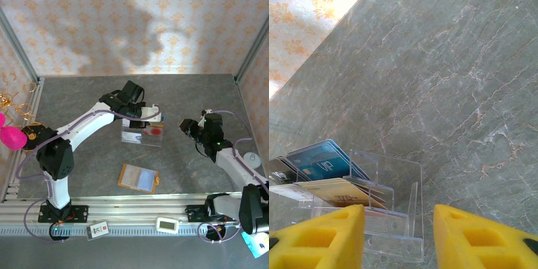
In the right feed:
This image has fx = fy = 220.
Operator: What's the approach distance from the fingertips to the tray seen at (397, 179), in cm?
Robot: 15.0 centimetres or so.
